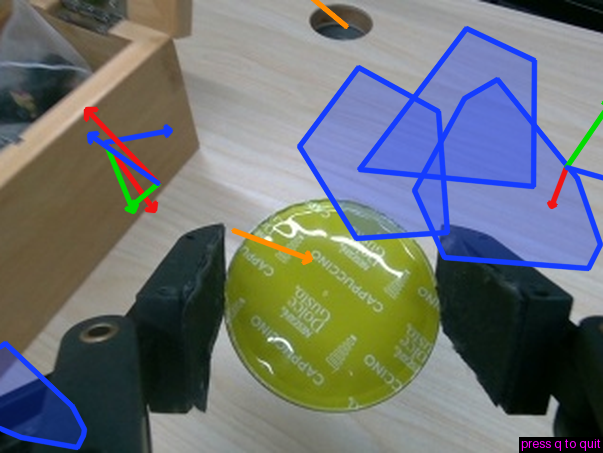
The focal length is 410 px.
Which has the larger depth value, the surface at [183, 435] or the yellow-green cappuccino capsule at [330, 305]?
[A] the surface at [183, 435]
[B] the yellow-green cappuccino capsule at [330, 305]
[A] the surface at [183, 435]
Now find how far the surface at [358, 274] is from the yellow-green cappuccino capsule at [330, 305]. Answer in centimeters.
0.9 cm.
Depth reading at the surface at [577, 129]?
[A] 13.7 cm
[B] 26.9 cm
[B] 26.9 cm
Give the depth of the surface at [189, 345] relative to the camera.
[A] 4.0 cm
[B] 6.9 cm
[B] 6.9 cm
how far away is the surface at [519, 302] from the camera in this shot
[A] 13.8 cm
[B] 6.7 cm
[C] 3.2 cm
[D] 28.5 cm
[B] 6.7 cm
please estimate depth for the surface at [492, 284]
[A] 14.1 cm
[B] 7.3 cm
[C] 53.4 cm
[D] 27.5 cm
[B] 7.3 cm
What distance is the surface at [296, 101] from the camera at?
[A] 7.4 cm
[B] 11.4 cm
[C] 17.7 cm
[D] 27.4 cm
[D] 27.4 cm
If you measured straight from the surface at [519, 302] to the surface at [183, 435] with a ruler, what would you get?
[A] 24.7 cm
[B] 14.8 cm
[B] 14.8 cm
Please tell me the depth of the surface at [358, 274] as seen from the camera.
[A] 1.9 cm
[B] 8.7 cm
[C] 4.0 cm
[B] 8.7 cm
